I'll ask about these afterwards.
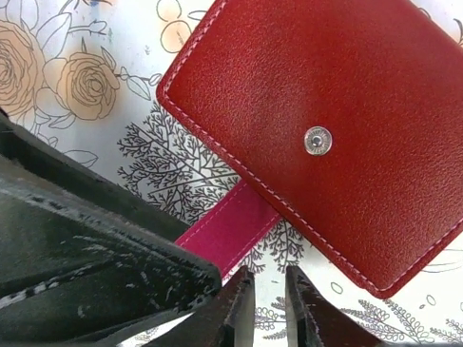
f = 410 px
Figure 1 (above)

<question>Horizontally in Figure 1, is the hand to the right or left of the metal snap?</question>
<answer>left</answer>
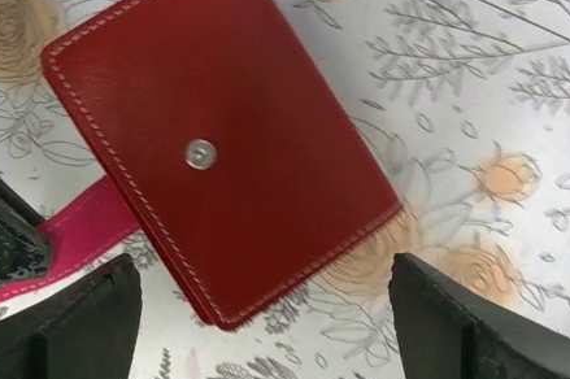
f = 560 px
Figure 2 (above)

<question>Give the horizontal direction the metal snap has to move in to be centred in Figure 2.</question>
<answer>right</answer>
